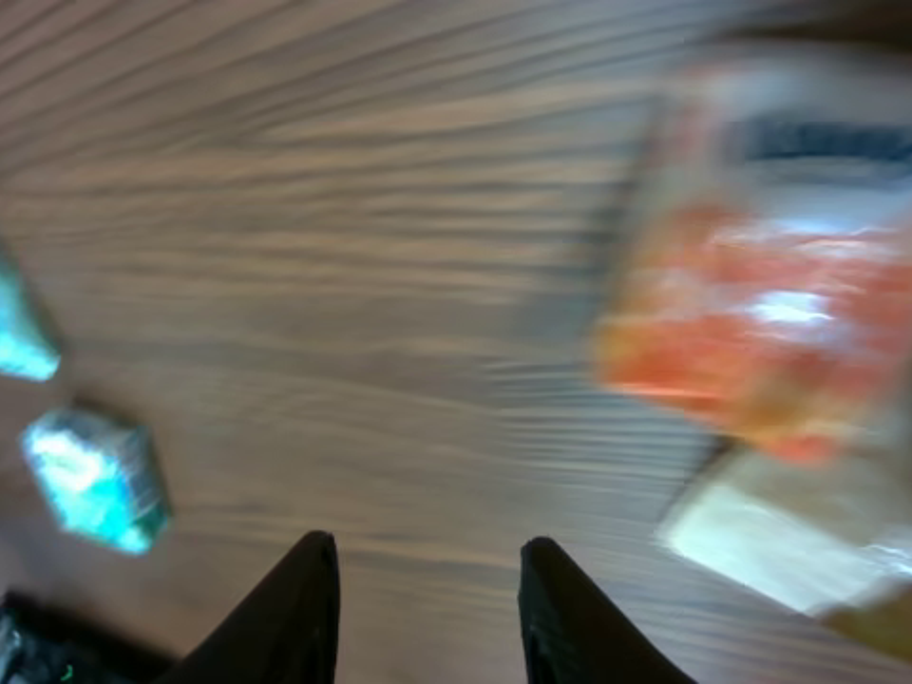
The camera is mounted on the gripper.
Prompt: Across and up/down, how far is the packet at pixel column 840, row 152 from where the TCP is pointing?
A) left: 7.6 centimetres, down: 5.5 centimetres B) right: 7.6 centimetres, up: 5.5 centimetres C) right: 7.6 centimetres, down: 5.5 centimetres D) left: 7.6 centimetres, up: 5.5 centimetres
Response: B

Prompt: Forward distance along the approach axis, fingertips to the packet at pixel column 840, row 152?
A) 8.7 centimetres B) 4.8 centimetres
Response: B

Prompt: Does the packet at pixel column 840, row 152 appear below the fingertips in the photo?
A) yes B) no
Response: B

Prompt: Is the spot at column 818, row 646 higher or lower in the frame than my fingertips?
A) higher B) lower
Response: B

